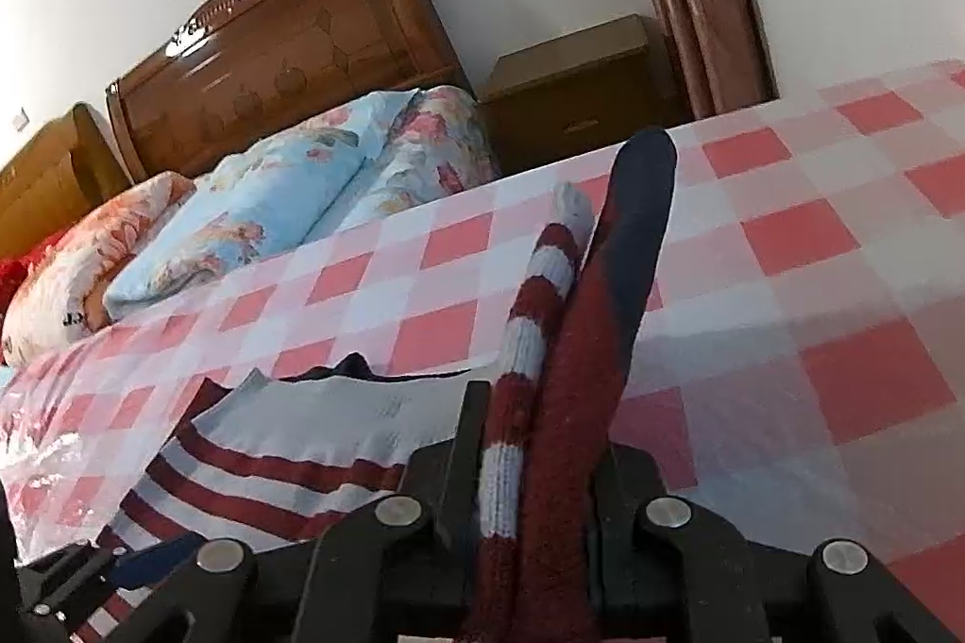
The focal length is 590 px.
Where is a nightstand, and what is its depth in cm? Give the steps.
Location: (556, 99)
Opposite edges: (487, 122), (667, 64)
Span in the image = √((667 - 487)² + (122 - 64)²) = 189 px
Actual span ≈ 49.1 cm
Distance from the camera = focal length · actual span / span in the image = 590 · 49.1 / 189 = 153.3 cm
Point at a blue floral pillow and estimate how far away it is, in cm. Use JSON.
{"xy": [257, 206], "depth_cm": 104.7}
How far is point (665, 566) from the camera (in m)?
0.073
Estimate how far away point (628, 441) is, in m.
0.237
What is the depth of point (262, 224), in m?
1.018
